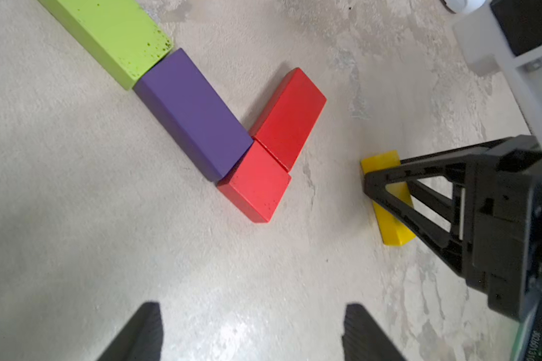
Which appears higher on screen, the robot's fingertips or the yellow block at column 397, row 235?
The yellow block at column 397, row 235
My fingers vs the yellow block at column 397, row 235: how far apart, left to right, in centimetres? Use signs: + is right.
9.8
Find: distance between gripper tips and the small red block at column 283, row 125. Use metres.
0.119
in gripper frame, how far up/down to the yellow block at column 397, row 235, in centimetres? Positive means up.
-8.0
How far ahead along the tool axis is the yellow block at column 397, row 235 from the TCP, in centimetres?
11.7
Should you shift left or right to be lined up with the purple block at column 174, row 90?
left
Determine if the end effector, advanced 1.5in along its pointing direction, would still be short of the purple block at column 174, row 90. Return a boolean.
True
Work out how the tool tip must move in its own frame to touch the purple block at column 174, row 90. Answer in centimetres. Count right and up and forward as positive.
[-4.2, 3.0, 9.4]
